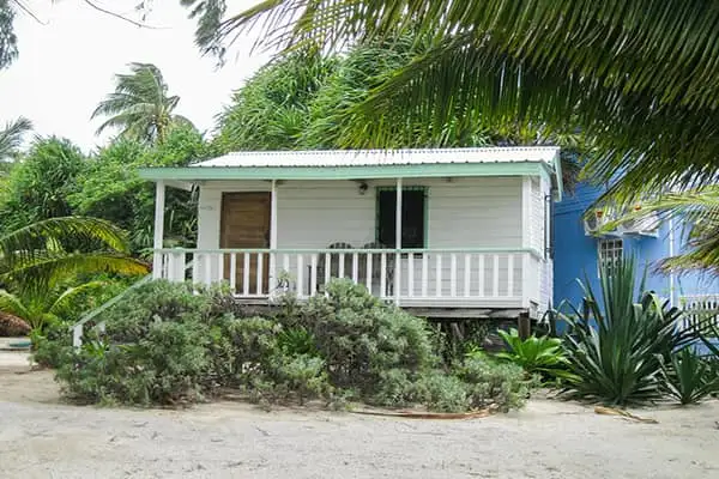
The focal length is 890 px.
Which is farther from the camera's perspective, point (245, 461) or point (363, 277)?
point (363, 277)

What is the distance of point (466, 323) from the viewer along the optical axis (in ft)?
51.0

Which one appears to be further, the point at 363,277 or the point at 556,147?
the point at 556,147

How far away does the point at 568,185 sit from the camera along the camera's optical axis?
22938 millimetres

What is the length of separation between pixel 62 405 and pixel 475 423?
4.56m

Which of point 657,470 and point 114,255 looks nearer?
point 657,470

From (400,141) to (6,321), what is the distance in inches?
911

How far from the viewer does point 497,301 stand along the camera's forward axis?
13.7 metres

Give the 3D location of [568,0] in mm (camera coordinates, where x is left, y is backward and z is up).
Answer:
(-748, -3180, 855)

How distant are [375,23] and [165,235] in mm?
21923

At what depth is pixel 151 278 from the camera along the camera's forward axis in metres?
14.3

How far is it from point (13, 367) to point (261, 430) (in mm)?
7970

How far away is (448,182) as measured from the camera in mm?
15742

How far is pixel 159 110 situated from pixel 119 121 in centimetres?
305

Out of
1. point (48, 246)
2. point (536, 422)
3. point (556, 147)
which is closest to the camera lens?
point (536, 422)

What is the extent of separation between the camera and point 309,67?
163 inches

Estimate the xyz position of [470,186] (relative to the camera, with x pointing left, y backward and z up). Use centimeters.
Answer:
(-196, -1573, 94)

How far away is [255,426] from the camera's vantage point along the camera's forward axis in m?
8.67

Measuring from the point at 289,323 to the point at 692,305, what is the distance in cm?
1062

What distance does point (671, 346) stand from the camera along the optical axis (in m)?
11.7

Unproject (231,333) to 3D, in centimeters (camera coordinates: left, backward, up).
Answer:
(156, -1090, -115)

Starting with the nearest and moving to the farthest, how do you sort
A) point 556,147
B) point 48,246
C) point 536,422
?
point 536,422, point 48,246, point 556,147

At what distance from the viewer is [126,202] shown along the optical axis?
27.0 metres
